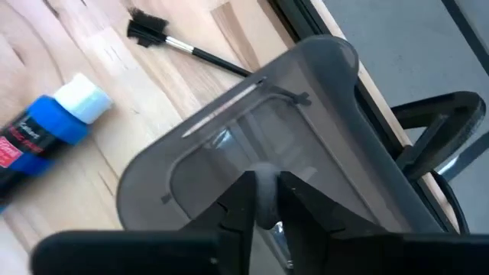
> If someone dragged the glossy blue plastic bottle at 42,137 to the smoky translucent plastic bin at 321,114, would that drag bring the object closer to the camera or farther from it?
Farther.
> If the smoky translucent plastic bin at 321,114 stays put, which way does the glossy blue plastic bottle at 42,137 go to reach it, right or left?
Right.
